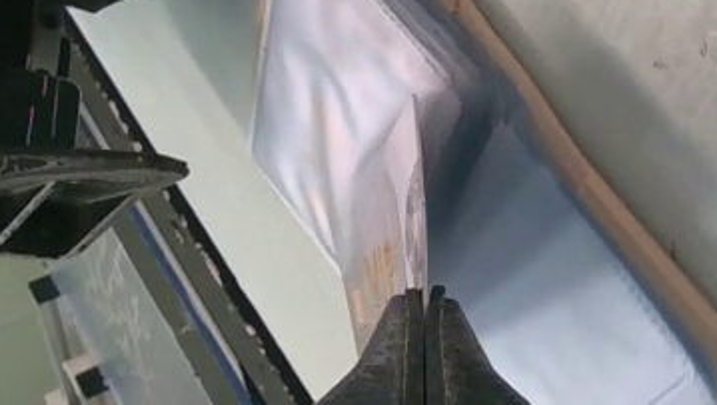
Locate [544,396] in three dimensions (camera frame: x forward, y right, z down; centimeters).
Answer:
(17.8, 3.9, 4.1)

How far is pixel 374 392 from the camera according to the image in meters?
0.098

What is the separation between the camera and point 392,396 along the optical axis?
9.6cm

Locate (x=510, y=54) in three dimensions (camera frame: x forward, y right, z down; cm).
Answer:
(15.8, 2.8, -2.7)

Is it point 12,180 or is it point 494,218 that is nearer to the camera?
point 494,218

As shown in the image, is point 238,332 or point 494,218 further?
point 238,332

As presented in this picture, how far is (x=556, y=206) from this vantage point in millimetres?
155

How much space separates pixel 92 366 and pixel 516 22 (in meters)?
0.871

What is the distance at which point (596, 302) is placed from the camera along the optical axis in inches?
6.09

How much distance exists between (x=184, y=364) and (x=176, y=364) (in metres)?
0.026

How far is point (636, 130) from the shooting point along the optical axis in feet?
0.453

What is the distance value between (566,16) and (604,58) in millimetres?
10

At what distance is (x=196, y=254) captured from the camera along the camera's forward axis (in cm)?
40.4

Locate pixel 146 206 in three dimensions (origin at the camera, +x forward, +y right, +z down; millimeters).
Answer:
(451, -107, 2)

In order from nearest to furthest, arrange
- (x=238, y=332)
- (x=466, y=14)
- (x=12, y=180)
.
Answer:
(x=466, y=14) → (x=12, y=180) → (x=238, y=332)

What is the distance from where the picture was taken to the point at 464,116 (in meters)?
0.161

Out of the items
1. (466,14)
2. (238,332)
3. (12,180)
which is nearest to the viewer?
(466,14)

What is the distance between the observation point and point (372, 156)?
7.33 inches

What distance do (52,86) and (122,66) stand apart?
0.108 meters

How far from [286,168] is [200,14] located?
0.088 metres

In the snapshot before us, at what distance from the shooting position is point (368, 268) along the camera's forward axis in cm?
19.3

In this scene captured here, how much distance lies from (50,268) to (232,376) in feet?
1.854
